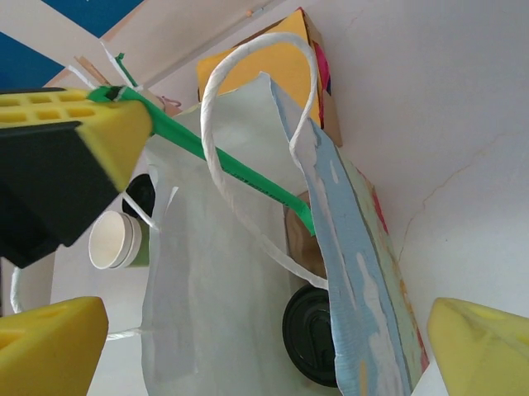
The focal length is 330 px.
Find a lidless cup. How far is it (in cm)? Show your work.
Position in the image: (116, 239)
Opposite edges: (118, 268), (119, 212)
Apparent size = √((119 − 118)² + (268 − 212)²) = 56 px
Actual size ≈ 8.1 cm
Distance from the camera = focal length × actual size ÷ apparent size = 330 × 8.1 ÷ 56 = 47.7 cm
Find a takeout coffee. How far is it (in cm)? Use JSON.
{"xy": [307, 334], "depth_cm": 28.5}
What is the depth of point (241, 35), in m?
0.62
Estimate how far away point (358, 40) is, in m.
0.47
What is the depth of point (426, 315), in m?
0.35
